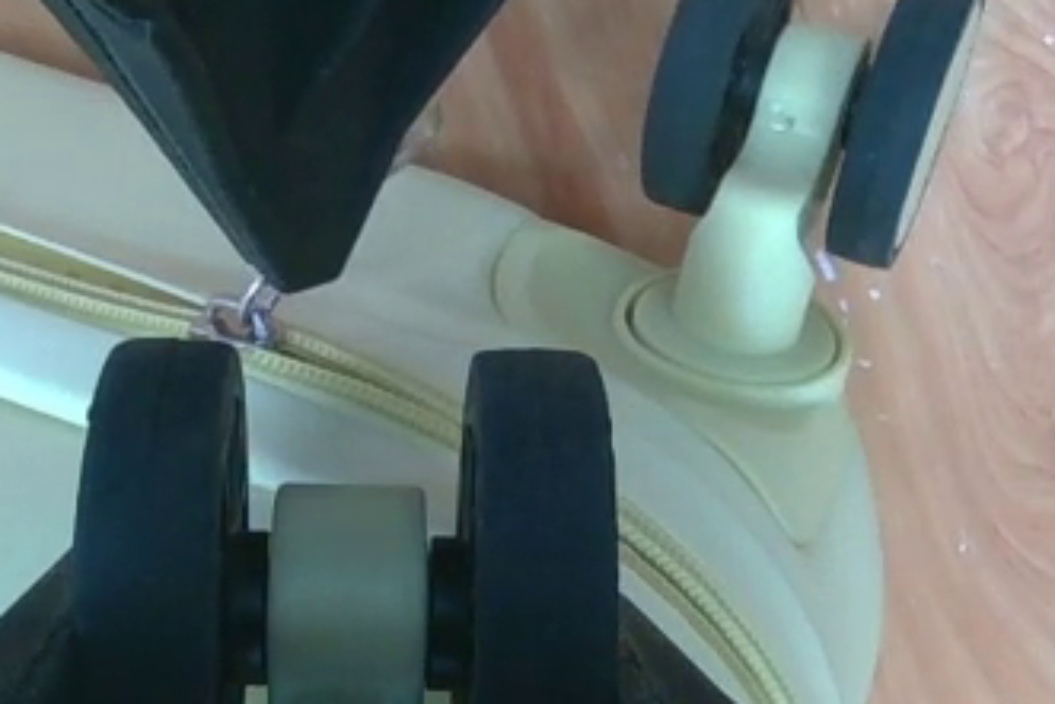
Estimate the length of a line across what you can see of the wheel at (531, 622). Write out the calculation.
True size ~ 1.2 cm
Edges: (467, 621), (617, 625)
Size in the image = sqrt((617 - 467)**2 + (625 - 621)**2) = 150 px
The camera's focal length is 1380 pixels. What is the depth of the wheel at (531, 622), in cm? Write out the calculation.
Depth = focal length * true size / size in the image = 1380 * 1.2 / 150 = 11.0 cm
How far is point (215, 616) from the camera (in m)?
0.114
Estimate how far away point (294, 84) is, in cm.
16.7
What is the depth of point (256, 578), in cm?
12.7
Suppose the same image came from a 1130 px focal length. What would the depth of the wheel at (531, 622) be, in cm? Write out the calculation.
Depth = focal length * true size / size in the image = 1130 * 1.2 / 150 = 9.0 cm
